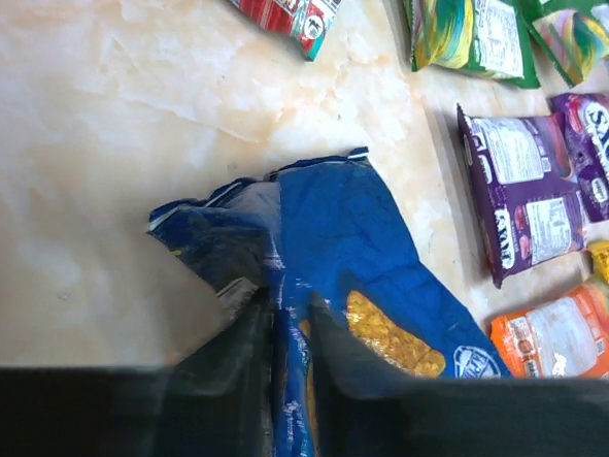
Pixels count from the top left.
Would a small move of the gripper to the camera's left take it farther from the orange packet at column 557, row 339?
Yes.

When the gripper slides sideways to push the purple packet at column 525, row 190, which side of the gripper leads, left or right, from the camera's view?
Right.

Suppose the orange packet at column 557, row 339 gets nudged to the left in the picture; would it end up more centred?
Yes.

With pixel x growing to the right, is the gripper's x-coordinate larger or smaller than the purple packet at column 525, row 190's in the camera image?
Smaller.

